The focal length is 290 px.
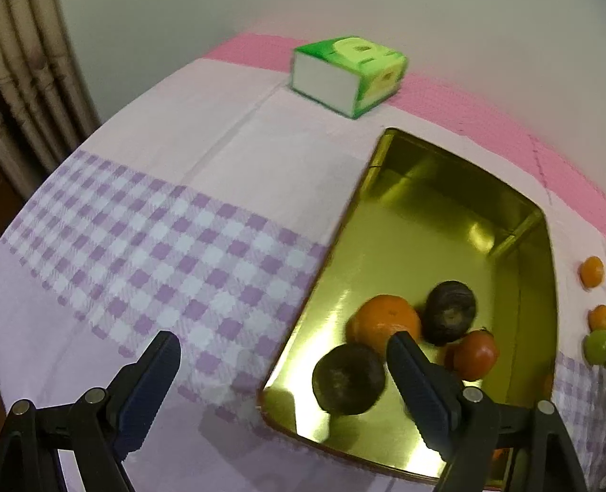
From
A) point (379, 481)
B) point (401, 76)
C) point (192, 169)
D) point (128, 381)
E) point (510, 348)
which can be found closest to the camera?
point (128, 381)

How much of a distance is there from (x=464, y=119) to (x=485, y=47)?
5.72 inches

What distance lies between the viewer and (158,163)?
243 mm

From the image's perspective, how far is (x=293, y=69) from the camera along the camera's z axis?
0.307 metres

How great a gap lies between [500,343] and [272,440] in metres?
0.184

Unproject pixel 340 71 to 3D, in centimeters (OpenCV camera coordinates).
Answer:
(4.2, -18.7, 27.3)

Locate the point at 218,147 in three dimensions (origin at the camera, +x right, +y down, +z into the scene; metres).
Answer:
(-0.080, -0.095, 0.259)

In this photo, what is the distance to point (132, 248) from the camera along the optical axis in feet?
0.637

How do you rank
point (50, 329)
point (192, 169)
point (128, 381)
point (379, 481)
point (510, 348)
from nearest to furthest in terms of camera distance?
point (128, 381) < point (379, 481) < point (50, 329) < point (510, 348) < point (192, 169)

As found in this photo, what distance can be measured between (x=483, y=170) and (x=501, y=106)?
0.304 m

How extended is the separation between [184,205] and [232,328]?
10.8 cm

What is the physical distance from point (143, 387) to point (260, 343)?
104 mm

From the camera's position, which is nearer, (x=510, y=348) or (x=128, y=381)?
(x=128, y=381)

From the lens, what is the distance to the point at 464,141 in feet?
1.058

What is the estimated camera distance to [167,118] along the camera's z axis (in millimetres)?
283

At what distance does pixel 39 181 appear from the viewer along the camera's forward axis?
2.237 feet

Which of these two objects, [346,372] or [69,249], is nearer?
[346,372]

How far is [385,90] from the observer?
0.321m

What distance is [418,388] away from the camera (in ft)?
0.264

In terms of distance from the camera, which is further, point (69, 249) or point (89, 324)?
point (69, 249)

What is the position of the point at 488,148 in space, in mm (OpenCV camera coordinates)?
(254, -134, 325)

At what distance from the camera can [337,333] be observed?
0.587 feet
